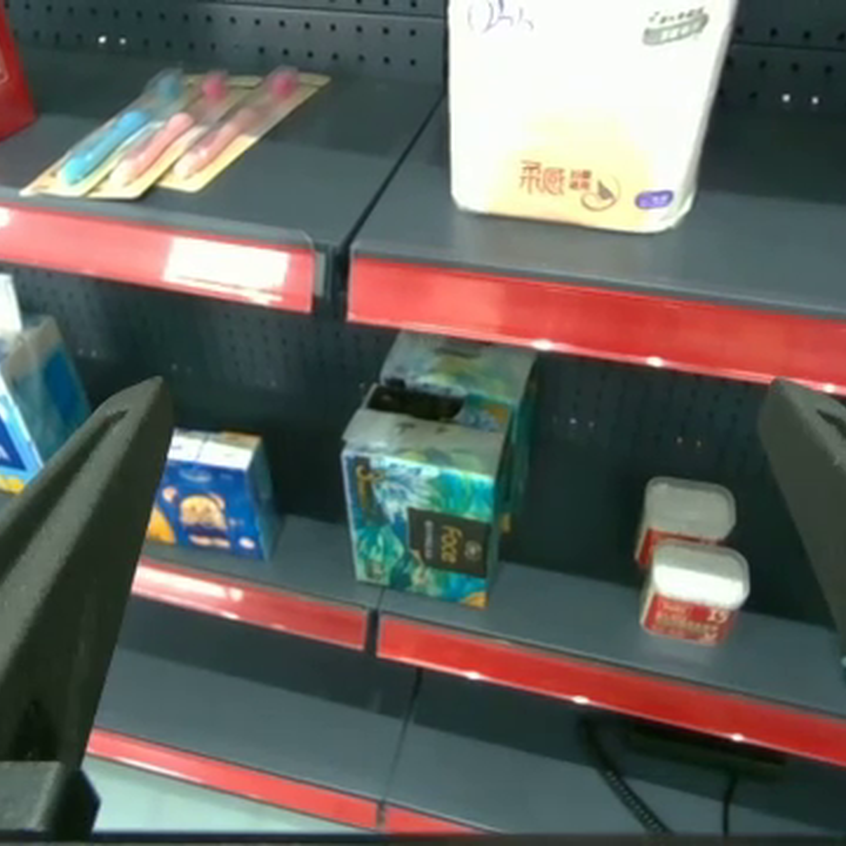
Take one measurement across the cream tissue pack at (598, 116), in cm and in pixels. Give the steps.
Real size ≈ 15.2 cm
Edges: (452, 116), (708, 116)
Apparent size = 708 - 452 = 256 px
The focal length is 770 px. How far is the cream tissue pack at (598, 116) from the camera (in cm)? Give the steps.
Depth = focal length * real size / apparent size = 770 * 15.2 / 256 = 45.7 cm
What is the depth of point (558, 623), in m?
0.73
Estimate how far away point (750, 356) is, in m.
0.44
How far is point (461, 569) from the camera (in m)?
0.71
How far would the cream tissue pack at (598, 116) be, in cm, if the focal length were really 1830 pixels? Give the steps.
Depth = focal length * real size / apparent size = 1830 * 15.2 / 256 = 108.7 cm
